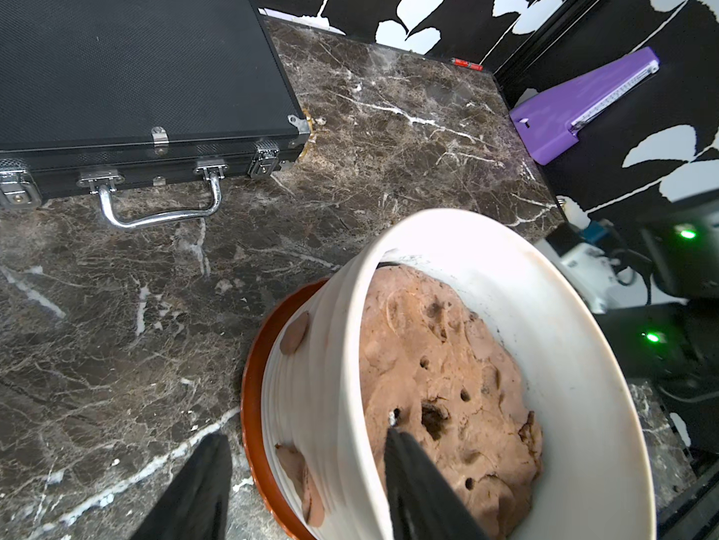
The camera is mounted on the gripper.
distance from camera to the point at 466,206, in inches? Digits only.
21.1
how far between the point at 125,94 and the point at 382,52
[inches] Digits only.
17.7
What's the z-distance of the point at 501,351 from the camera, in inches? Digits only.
10.7
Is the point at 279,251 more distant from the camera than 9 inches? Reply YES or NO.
YES
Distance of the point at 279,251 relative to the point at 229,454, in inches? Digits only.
10.4
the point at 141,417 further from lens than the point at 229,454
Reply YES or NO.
YES
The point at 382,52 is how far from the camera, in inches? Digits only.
22.6
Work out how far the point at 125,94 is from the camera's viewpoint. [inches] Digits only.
9.8
